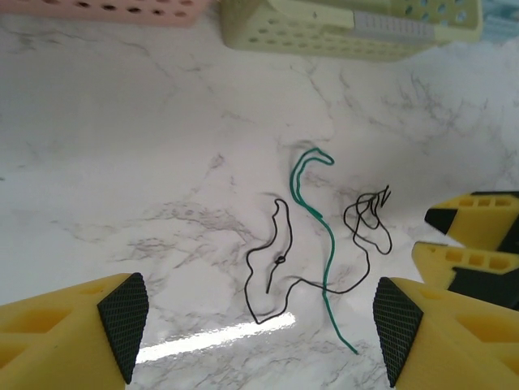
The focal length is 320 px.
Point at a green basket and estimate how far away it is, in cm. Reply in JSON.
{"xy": [375, 30], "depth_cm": 20.8}
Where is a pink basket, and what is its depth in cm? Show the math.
Location: (157, 12)
Endpoints: (23, 13), (199, 13)
Apparent span = 199 − 23 = 176 px
Real span ≈ 10.6 cm
Depth = focal length × real span / apparent span = 320 × 10.6 / 176 = 19.3 cm
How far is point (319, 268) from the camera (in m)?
0.28
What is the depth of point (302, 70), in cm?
28.0
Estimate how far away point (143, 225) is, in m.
0.22
